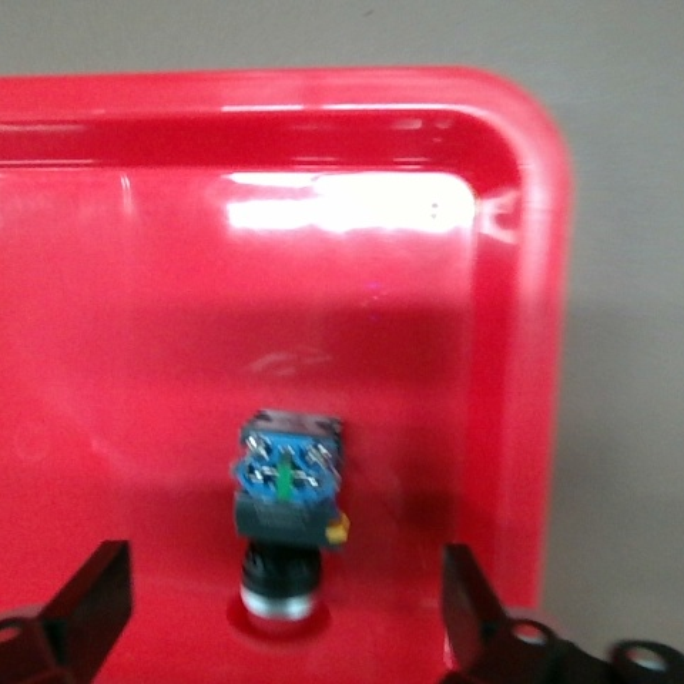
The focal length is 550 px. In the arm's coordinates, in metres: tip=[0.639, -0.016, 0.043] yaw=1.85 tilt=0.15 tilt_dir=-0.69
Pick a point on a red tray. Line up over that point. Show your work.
Red tray: at (113, 264)
Where the gripper would land: (298, 524)
Gap right in the picture ≈ -0.074 m
Gap up in the picture ≈ 0.087 m
Picture right, in the arm's axes = (cos(yaw), sin(yaw)) = (cos(1.85), sin(1.85)) = (-0.276, 0.961)
Picture up, in the arm's axes = (-sin(yaw), cos(yaw)) = (-0.961, -0.276)
Move = gap right · picture right + gap up · picture up = -0.074 · (-0.276, 0.961) + 0.087 · (-0.961, -0.276) = (-0.063, -0.095) m
Target = tip + move = (0.639, -0.016) + (-0.063, -0.095) = (0.576, -0.111) m
Distance to move = √((-0.063)² + (-0.095)²) = 0.114 m
Lined up before moving (within 0.02 m)? 0.114 ≥ 0.02, so no
